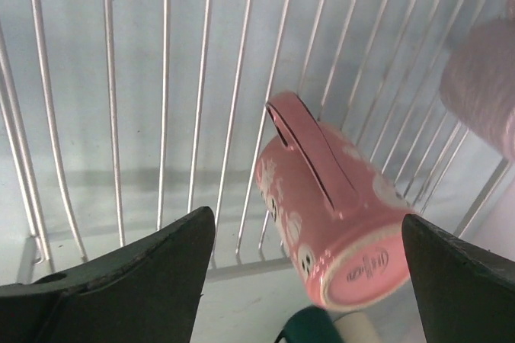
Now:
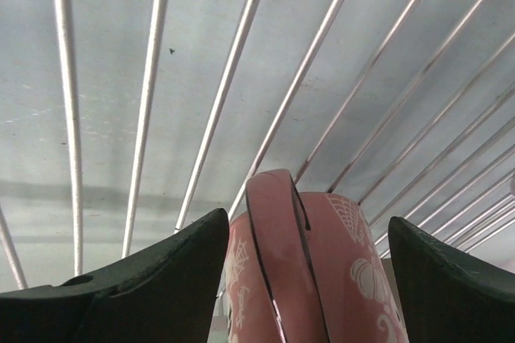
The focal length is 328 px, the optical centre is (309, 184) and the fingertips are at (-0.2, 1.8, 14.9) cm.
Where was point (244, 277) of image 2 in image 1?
[279, 169]
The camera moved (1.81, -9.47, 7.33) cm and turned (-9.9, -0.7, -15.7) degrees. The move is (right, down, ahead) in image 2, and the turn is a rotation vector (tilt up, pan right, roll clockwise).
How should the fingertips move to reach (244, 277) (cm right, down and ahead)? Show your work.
Match in image 1: (279, 169)
Lens distortion: small
Without the rotation = (279, 169) rotated by (9.9, 0.7, 15.7) degrees = (295, 105)
Shift in y = 105 - 277 = -172 px
Pixels from centre = 105 - 184 = -79 px
Depth = (focal length × move down - pixels from centre × move ahead) / shift = (328 × (-9.47) - (-79) × 7.33) / (-172) = (-3106.16 - (-579.07)) / (-172) = -2527.09 / (-172) = 14.7 cm
Right of the camera = (x - centre x) × depth / focal length = (244 - 309) × 14.7 / 328 = -2.9 cm
Down from the camera = (y - centre y) × depth / focal length = (277 - 184) × 14.7 / 328 = 4.2 cm
Offset = (right, down, depth) - fingertips = (-2.9, 4.2, 14.7) - (-0.2, 1.8, 14.9) = (-2.7, 2.4, -0.2) cm
Between the fingers? maybe
